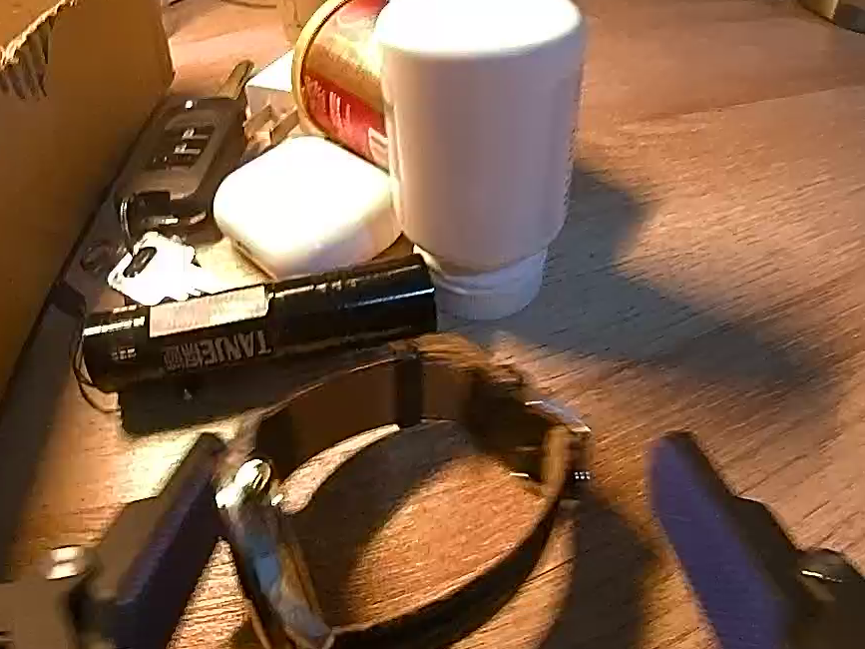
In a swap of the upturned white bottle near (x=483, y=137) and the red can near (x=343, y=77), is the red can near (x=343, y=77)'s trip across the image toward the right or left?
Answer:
right
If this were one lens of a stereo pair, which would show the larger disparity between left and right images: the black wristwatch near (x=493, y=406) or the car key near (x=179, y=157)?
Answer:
the black wristwatch
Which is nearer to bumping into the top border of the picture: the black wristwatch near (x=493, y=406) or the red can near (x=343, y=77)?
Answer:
the red can
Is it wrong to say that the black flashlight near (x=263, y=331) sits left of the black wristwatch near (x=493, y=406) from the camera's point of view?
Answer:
no
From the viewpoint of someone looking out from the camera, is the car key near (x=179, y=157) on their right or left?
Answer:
left
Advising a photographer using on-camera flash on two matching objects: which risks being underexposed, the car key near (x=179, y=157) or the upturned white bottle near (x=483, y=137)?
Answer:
the car key
